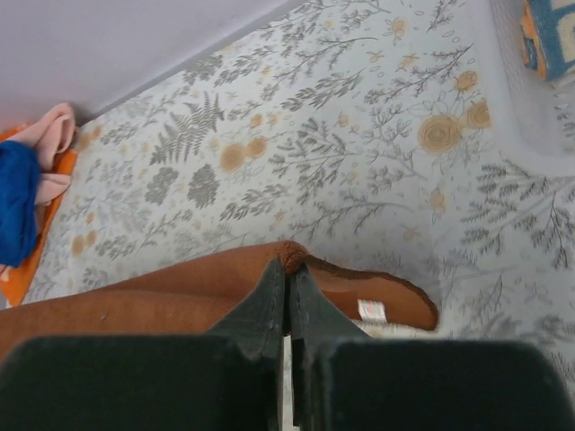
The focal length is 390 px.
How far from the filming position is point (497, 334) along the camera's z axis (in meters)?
0.313

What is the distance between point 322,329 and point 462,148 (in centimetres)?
33.0

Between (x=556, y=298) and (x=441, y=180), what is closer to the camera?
(x=556, y=298)

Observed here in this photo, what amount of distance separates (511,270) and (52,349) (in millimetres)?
352

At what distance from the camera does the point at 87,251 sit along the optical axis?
0.658 meters

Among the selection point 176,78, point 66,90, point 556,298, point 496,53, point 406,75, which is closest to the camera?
point 496,53

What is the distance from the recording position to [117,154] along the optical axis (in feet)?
2.194

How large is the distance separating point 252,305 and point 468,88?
1.166ft

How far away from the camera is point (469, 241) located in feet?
1.114

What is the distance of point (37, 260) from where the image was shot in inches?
29.27

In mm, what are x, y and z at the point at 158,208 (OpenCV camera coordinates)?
(-191, -10, 579)

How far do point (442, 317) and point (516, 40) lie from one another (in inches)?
9.16

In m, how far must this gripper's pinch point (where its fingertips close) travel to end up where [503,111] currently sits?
0.192

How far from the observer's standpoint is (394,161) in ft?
1.288

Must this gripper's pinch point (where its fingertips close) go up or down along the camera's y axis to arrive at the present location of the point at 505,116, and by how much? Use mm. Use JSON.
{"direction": "up", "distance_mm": 83}

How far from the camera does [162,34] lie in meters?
0.582

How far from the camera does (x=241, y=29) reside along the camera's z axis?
22.07 inches

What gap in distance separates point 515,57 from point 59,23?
57.5 cm

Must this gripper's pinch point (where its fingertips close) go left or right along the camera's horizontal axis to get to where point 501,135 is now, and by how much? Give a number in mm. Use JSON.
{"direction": "right", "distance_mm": 136}

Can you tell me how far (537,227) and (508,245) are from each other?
0.086 feet

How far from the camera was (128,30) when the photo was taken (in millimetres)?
570

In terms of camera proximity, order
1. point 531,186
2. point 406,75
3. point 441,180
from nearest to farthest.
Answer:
point 531,186 → point 441,180 → point 406,75

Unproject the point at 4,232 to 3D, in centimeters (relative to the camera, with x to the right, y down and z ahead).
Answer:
(-50.6, 3.0, 69.5)

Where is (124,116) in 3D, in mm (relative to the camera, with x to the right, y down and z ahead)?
(-285, -173, 682)

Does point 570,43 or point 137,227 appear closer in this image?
point 570,43

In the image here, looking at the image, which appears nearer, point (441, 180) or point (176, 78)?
point (441, 180)

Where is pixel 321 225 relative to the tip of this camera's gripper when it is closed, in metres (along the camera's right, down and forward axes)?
(0.036, -0.008, 0.275)
